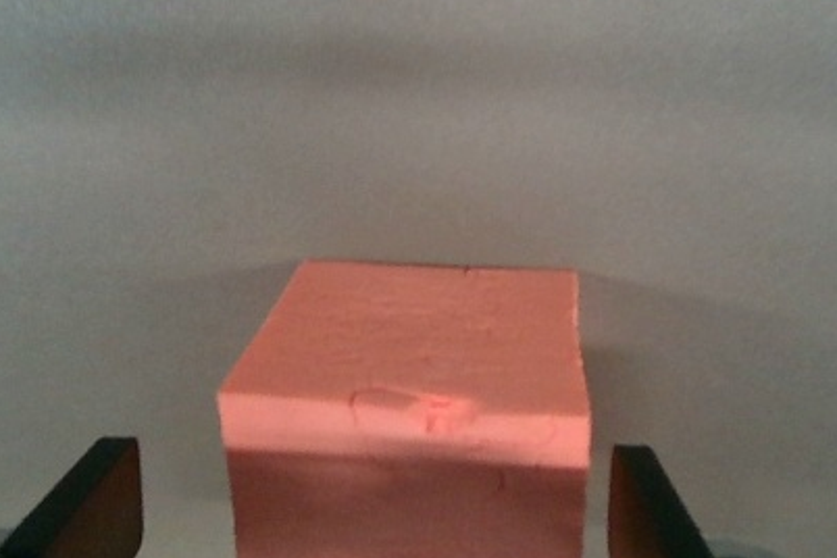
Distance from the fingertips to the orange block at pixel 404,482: 41mm.
